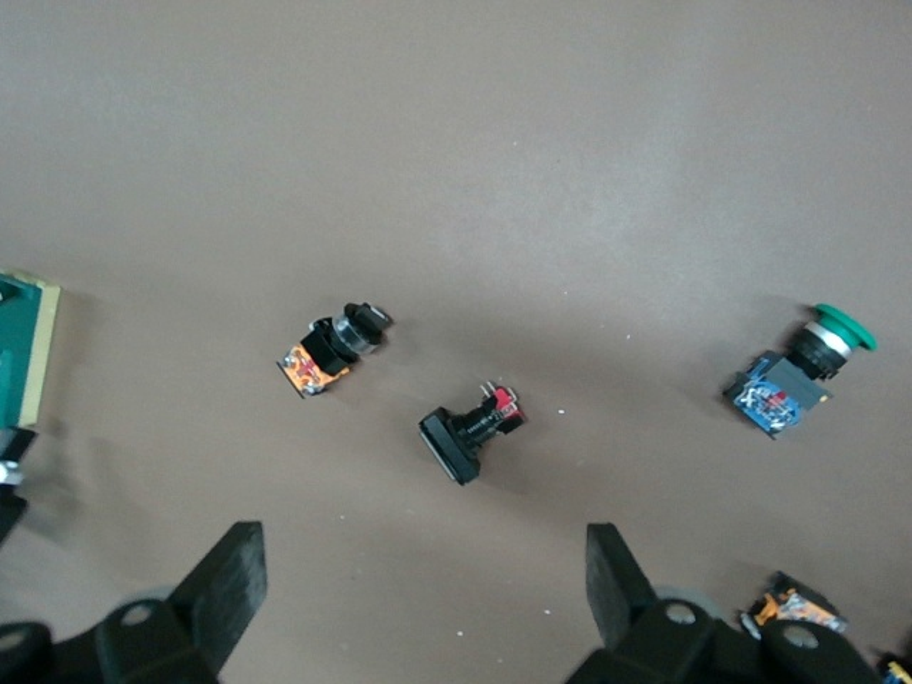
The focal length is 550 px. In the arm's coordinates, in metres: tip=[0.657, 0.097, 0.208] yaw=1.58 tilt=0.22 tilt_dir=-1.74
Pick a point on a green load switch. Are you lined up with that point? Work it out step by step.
Green load switch: pixel (30, 298)
Going straight down, the gripper lands at: (506, 412)
Gap right in the image ≈ -0.368 m
Gap up in the image ≈ 0.079 m
Image right, in the arm's axes = (cos(yaw), sin(yaw)) = (cos(1.58), sin(1.58)) = (-0.009, 1.000)
Image up, in the arm's axes = (-sin(yaw), cos(yaw)) = (-1.000, -0.009)
Move = gap right × image right + gap up × image up = -0.368 × (-0.009, 1.000) + 0.079 × (-1.000, -0.009) = (-0.076, -0.369) m
New position = tip + move = (0.657, 0.097) + (-0.076, -0.369) = (0.581, -0.272) m
Length of the move = √((-0.076)² + (-0.369)²) = 0.377 m
Lined up (within 0.02 m)? 0.377 ≥ 0.02, so no
